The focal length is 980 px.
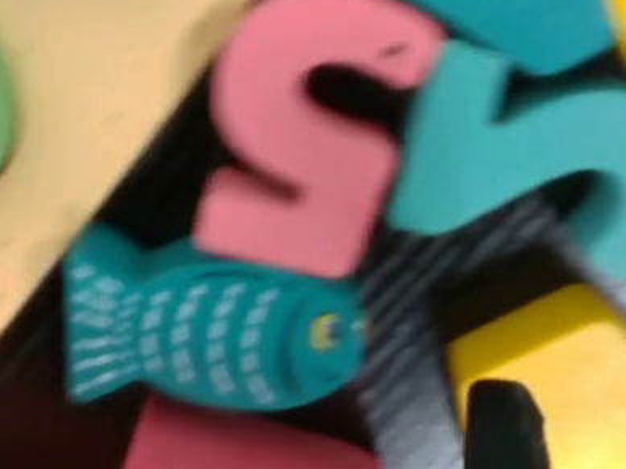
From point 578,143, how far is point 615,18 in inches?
0.66

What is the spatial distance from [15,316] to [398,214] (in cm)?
5.6

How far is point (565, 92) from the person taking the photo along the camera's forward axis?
0.123m

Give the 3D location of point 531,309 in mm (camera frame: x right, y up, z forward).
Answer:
(31, -11, 139)

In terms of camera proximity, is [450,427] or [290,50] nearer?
[290,50]

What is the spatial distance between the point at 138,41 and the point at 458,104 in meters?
0.041

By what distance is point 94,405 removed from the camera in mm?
149

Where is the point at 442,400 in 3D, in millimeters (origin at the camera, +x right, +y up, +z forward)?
(20, -25, 150)

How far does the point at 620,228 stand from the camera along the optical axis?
0.130 m

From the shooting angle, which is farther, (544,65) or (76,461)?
(76,461)

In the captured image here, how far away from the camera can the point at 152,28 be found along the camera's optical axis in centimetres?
12.3

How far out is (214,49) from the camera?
124 mm

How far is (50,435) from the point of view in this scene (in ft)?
0.495

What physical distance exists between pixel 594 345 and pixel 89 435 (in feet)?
0.247

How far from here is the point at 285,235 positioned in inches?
4.98

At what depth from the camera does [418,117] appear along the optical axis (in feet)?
0.402

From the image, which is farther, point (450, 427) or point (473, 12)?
point (450, 427)

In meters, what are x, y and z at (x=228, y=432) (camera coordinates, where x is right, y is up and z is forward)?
(-0.012, -0.029, 0.145)

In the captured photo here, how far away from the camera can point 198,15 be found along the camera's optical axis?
122mm
